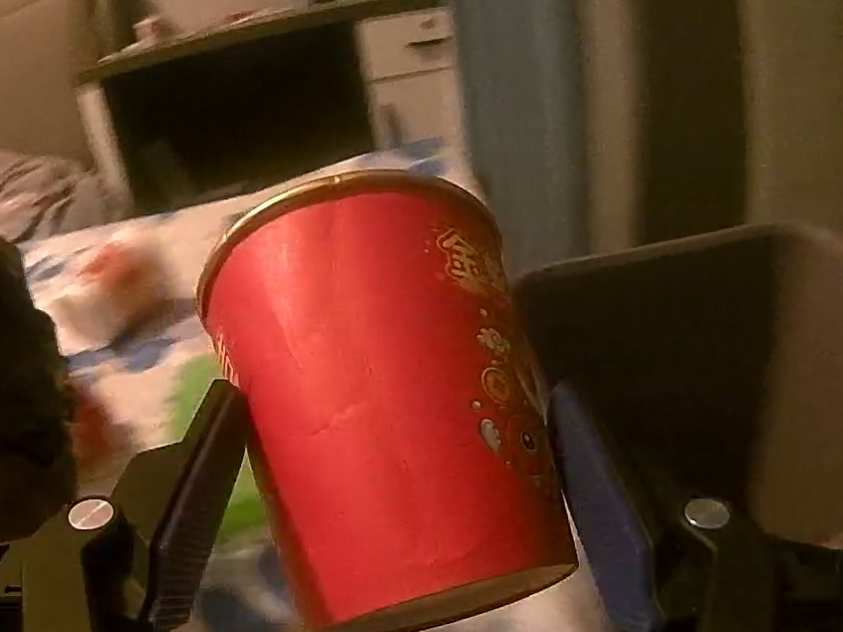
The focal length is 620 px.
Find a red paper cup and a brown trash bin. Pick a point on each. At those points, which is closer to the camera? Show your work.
Red paper cup: at (358, 309), depth ≈ 10.9 cm
Brown trash bin: at (761, 359), depth ≈ 38.0 cm
Depths: 10.9 < 38.0
Closer: red paper cup
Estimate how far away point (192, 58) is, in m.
1.576
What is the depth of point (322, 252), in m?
0.116
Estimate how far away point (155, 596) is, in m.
0.064
